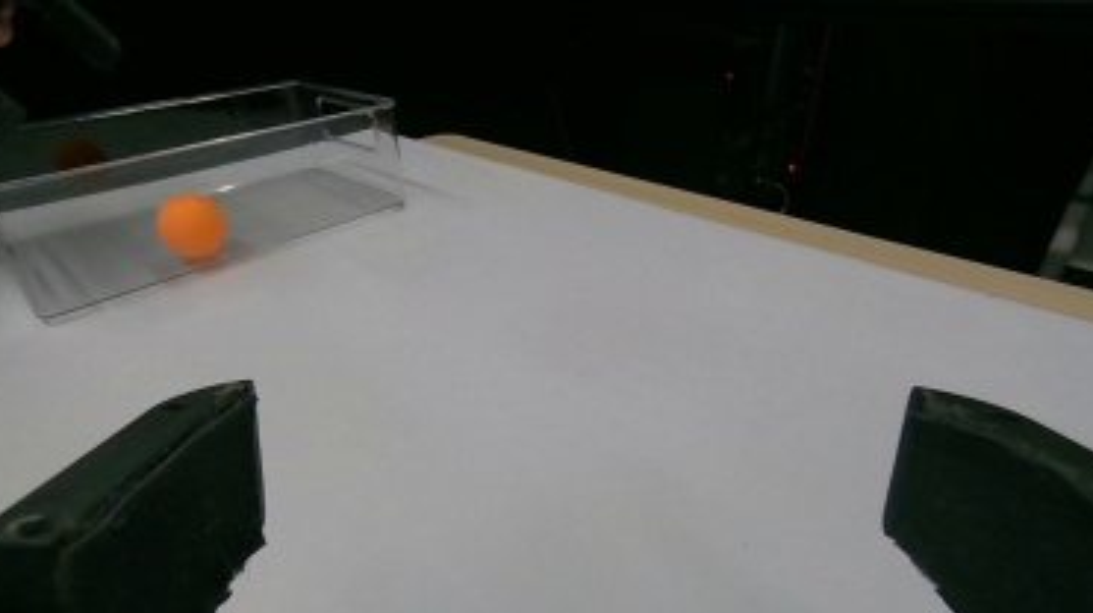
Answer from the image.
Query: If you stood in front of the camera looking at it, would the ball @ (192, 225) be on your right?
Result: Yes
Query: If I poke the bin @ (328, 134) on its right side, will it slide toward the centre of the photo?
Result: No
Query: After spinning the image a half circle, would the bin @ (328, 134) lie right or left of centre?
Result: Right
